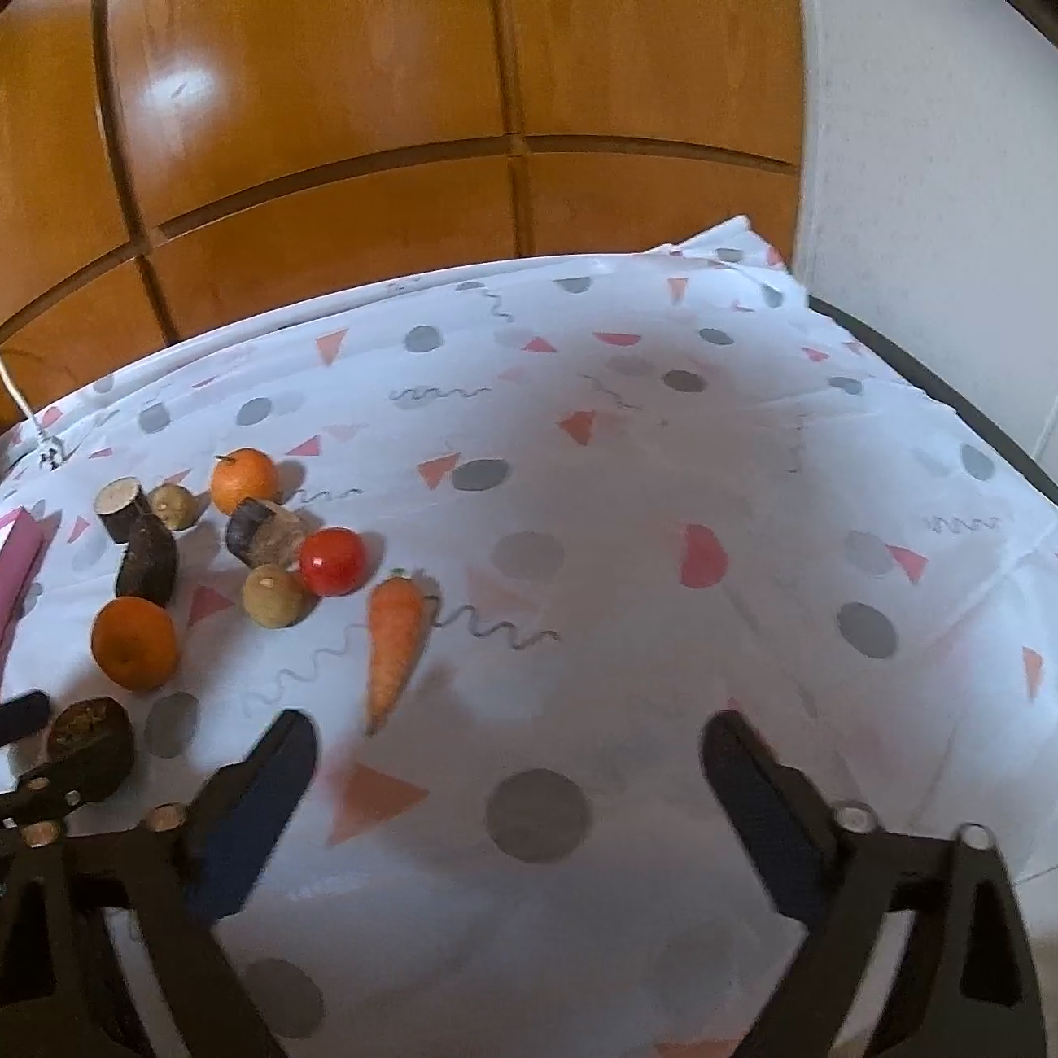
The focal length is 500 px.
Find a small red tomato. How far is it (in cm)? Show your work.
Location: (331, 560)
Opposite edges: (333, 527), (333, 595)
Size in the image = 595 - 527 = 68 px
Actual size: about 2.8 cm
Distance from the camera = focal length * actual size / size in the image = 500 * 2.8 / 68 = 20.6 cm
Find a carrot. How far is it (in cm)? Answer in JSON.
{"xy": [395, 601], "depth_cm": 18.1}
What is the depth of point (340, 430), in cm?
30.2
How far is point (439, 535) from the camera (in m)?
0.23
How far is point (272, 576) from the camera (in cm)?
18.8
